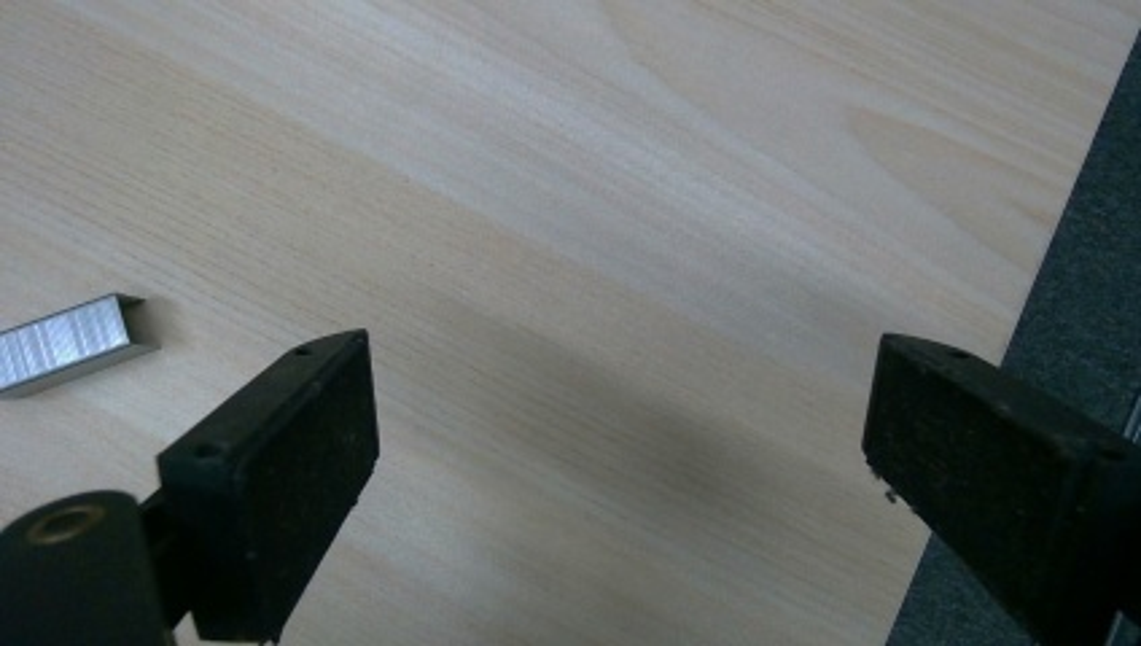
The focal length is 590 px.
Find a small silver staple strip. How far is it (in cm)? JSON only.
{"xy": [90, 337], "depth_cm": 12.5}
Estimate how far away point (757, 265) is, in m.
0.139
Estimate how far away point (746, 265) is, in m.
0.139
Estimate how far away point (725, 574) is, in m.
0.131
